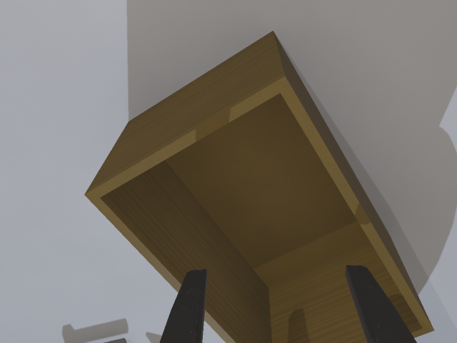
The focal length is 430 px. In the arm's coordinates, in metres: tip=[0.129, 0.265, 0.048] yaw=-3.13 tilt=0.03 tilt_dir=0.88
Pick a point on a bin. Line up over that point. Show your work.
Bin: at (253, 205)
Where the gripper would land: (267, 175)
Offset right in the image ≈ -0.006 m
Offset up in the image ≈ -0.016 m
Image right, in the arm's axes = (cos(yaw), sin(yaw)) = (cos(-3.13), sin(-3.13)) = (-1.000, -0.012)
Image up, in the arm's axes = (-sin(yaw), cos(yaw)) = (0.012, -1.000)
Move = offset right · image right + offset up · image up = -0.006 · (-1.000, -0.012) + (-0.016) · (0.012, -1.000) = (0.006, 0.016) m
New position = tip + move = (0.129, 0.265) + (0.006, 0.016) = (0.135, 0.281) m
Length of the move = √(0.006² + 0.016²) = 0.017 m
Lined up to begin with (within 0.02 m)? 0.017 < 0.02, so yes
